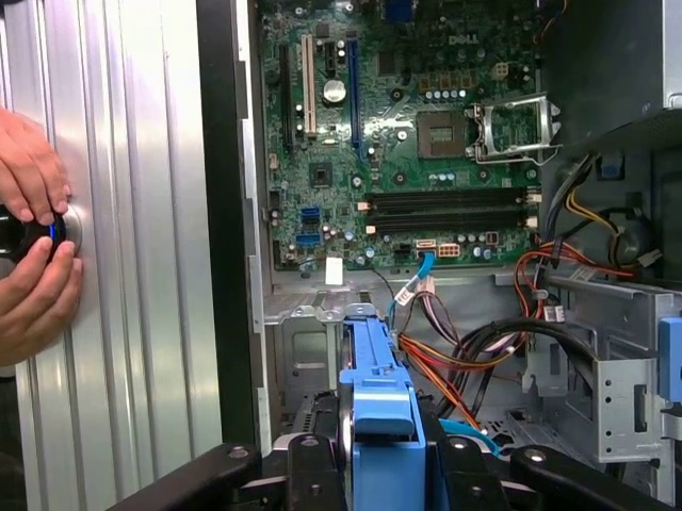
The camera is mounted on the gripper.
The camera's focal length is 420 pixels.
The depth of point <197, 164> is 40.1 centimeters.
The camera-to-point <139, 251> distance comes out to 40.6 centimeters.
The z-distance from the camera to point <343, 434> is 12.5 centimeters.
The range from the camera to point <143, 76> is 39.7 centimeters.
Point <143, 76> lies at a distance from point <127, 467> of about 38.4 centimeters.
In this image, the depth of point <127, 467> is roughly 41.6 centimeters.
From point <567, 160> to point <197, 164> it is 34.4 centimeters.
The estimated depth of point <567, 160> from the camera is 38.2 centimeters.
